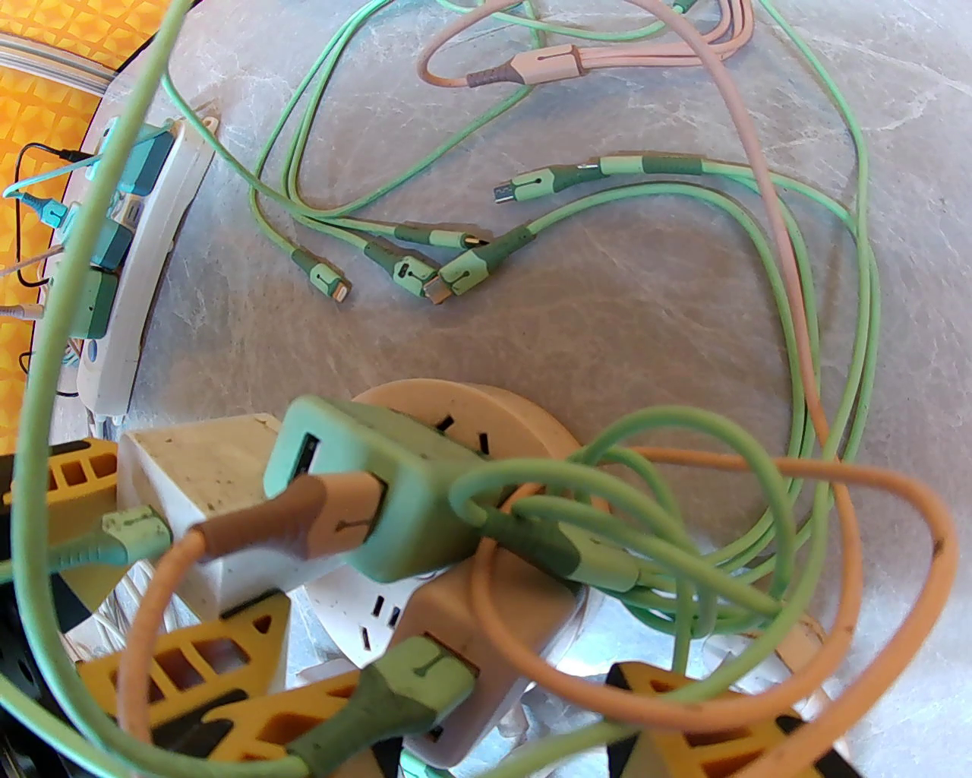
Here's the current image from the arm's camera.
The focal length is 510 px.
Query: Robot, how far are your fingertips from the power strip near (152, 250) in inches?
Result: 11.4 inches
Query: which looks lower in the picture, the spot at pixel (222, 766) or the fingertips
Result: The spot at pixel (222, 766)
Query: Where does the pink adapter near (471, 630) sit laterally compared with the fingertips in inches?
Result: Left by 0.2 inches
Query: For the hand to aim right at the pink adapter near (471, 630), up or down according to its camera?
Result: Up
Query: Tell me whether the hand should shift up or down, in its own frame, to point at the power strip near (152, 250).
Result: Up
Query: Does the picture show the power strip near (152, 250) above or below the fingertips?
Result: Above
